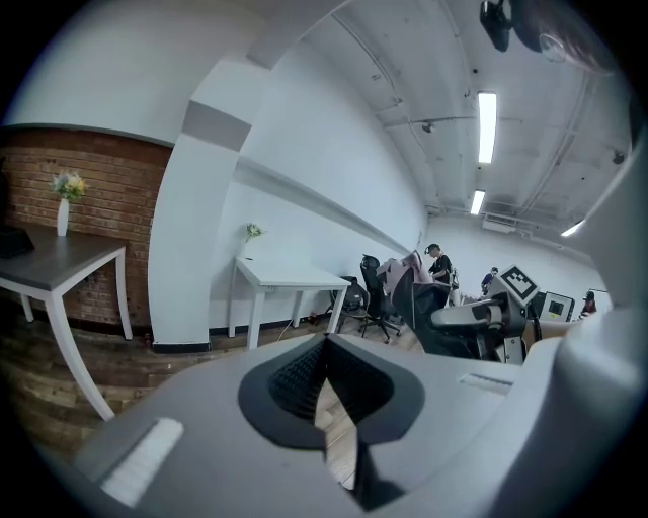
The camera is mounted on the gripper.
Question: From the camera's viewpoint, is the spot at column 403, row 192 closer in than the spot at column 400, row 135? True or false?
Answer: False

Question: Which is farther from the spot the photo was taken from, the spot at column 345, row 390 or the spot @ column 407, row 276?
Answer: spot @ column 407, row 276

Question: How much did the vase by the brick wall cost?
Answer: The photo can't tell me what the vase cost.

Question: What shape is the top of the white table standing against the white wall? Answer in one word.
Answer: Rectangular

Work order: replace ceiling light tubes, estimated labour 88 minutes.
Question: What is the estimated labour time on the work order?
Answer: 88 minutes

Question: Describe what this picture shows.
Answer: A fisheye view over a gripper shows a large room with tables, vases of flowers, office chairs and a few people in the background.

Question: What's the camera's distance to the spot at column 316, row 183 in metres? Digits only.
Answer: 1.34

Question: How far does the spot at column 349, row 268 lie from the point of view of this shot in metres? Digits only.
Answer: 2.19

